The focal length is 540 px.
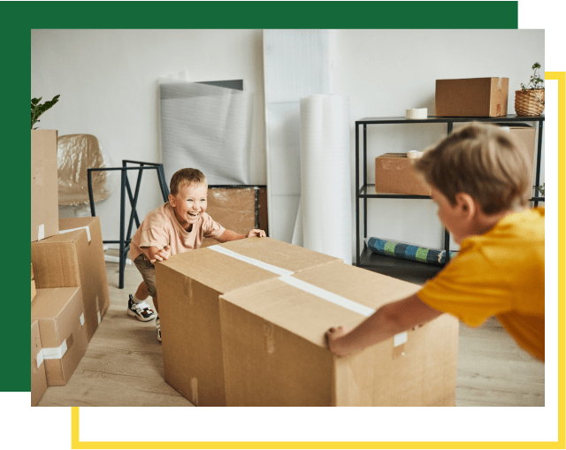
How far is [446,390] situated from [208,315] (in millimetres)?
668

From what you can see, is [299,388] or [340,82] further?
[340,82]

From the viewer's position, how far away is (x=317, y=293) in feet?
4.56

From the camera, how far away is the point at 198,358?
5.48 feet

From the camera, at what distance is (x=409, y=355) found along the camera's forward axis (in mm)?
1243

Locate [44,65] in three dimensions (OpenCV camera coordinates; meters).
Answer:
(-1.66, -1.11, 3.76)

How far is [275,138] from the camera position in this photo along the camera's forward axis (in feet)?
11.1

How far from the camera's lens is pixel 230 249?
5.95 feet

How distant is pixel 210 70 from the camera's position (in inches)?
139

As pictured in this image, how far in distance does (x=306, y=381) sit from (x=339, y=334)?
0.15 metres

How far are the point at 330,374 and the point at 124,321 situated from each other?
5.52ft

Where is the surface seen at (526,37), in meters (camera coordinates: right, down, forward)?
(1.34, -1.03, 2.97)

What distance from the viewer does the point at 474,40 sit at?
3053 millimetres

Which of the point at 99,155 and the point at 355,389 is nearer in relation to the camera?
the point at 355,389

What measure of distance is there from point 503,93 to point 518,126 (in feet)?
0.78

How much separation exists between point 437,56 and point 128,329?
7.41ft

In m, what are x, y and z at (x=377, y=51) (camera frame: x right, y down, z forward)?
(0.56, -1.03, 3.21)

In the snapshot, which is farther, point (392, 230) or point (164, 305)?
point (392, 230)

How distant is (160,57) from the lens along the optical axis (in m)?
3.58

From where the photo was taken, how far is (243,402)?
1.40 metres

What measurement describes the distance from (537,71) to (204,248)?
7.25 ft

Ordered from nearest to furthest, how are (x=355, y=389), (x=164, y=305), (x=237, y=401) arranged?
(x=355, y=389)
(x=237, y=401)
(x=164, y=305)

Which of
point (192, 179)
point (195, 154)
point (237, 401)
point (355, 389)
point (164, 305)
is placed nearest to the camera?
point (355, 389)
